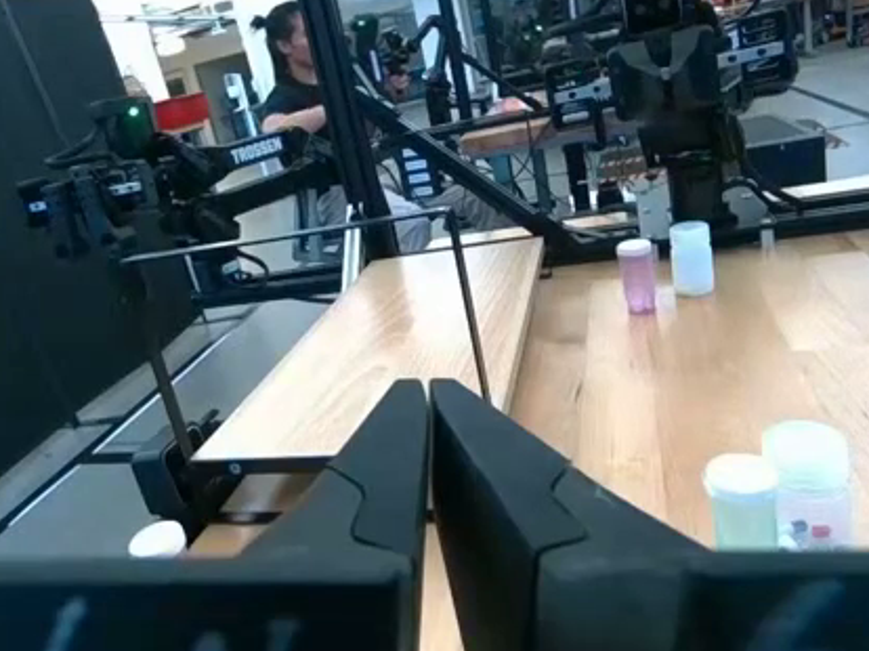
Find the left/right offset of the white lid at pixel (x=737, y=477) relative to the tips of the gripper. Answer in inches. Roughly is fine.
right: 5in
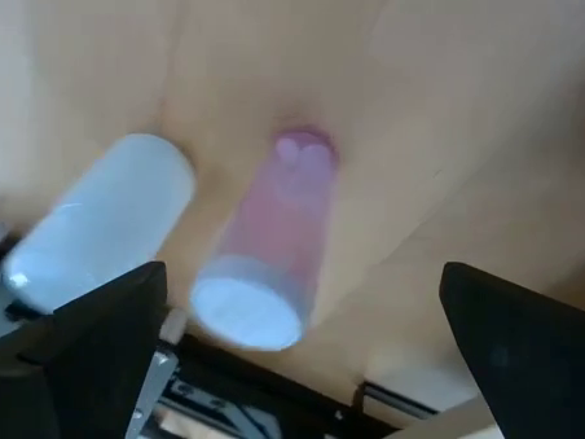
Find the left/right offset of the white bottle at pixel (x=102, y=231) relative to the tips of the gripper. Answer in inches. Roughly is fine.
left: 2in
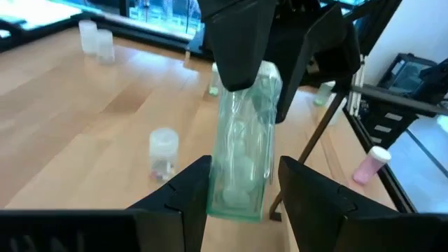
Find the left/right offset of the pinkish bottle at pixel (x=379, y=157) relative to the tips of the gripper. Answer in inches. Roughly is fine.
right: 8in
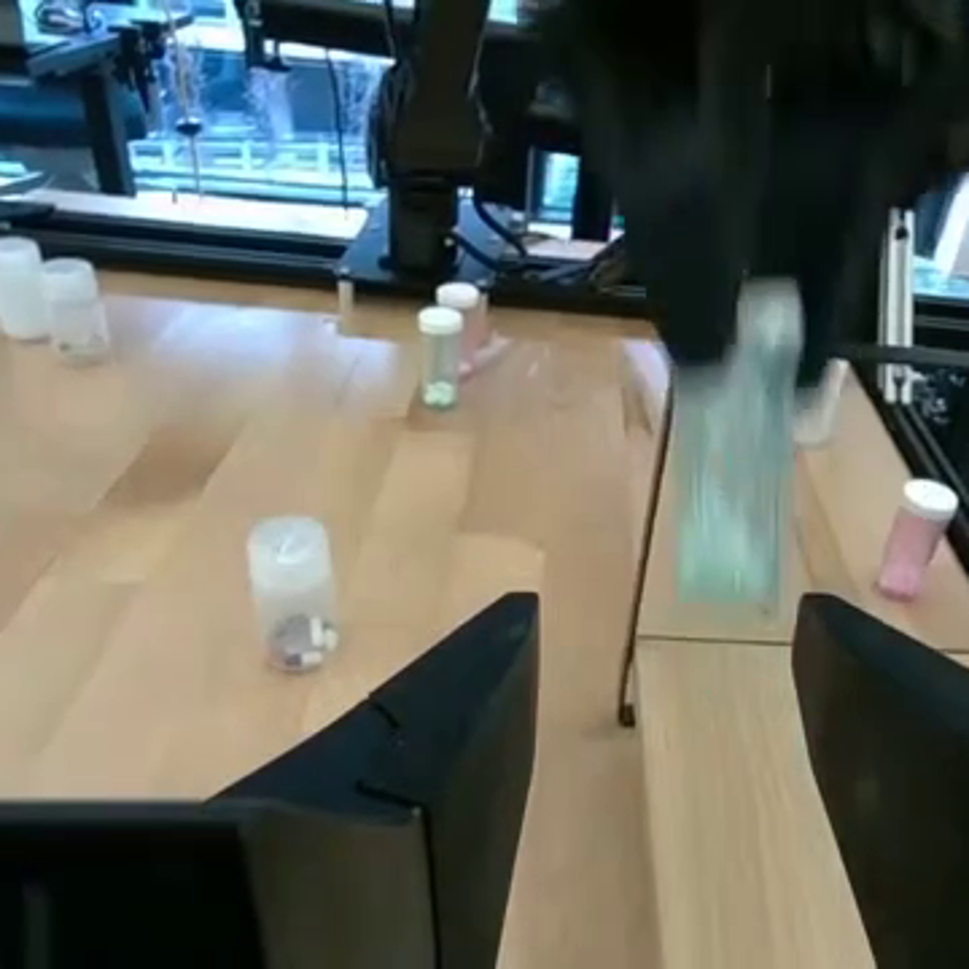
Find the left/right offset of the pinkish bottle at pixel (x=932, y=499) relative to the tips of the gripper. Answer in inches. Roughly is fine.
right: 6in
